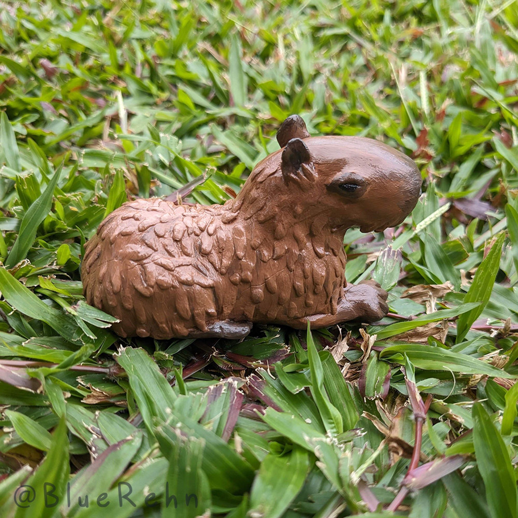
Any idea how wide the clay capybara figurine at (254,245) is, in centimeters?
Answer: 4.5 cm.
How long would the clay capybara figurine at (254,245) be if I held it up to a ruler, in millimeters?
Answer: 113 mm.
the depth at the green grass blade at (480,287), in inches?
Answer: 9.5 in.
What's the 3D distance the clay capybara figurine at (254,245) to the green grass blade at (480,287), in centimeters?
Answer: 8.5 cm.
